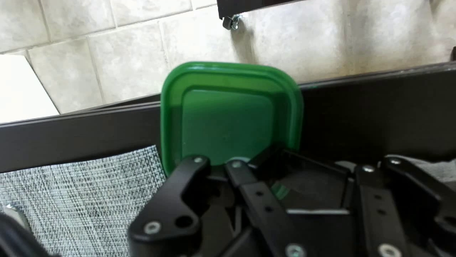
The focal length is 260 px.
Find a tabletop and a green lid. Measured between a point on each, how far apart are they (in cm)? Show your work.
Tabletop: pixel (377, 110), depth: about 14.2 cm
Green lid: pixel (228, 121), depth: about 15.7 cm
Gap across the image: about 8.2 cm
Depth gap = 15.7 - 14.2 = 1.5 cm
Straight-line distance = sqrt(gap across the image^2 + depth gap^2) = sqrt(8.2^2 + 1.5^2) = 8.3 cm
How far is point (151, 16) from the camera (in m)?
0.914
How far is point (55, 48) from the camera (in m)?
1.045
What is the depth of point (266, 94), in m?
0.147
